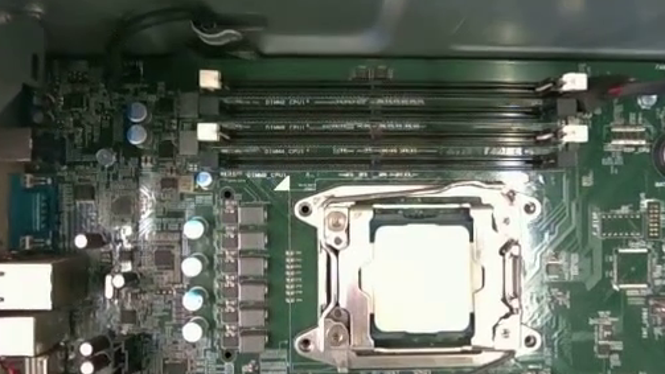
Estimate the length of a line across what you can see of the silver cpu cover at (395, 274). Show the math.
Actual span: about 8.3 cm
Edge pixels: (319, 276), (521, 273)
Apparent span = sqrt((521 - 319)^2 + (276 - 273)^2) = 202 px
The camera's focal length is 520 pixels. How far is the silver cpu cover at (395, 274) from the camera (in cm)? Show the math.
Depth = focal length * actual span / apparent span = 520 * 8.3 / 202 = 21.4 cm
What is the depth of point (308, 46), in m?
0.214
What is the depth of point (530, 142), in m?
0.217
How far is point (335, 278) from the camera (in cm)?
21.2
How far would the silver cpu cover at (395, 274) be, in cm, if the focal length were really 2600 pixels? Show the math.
Depth = focal length * actual span / apparent span = 2600 * 8.3 / 202 = 106.8 cm
